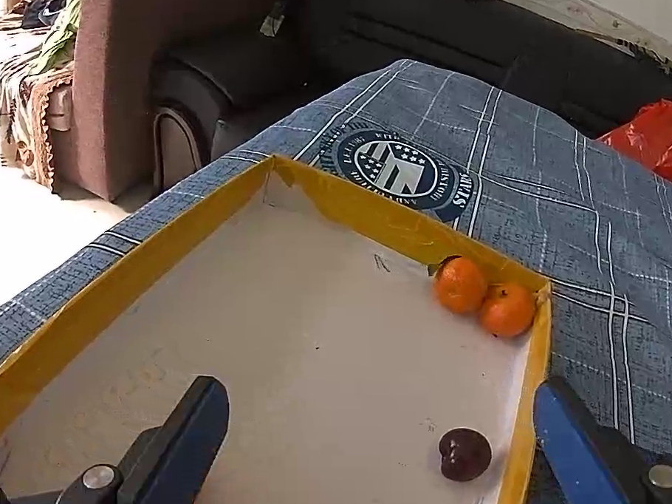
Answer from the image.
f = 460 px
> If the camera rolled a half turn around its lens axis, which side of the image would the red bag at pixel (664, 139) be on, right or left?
left
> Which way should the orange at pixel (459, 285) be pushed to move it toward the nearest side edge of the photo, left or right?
right
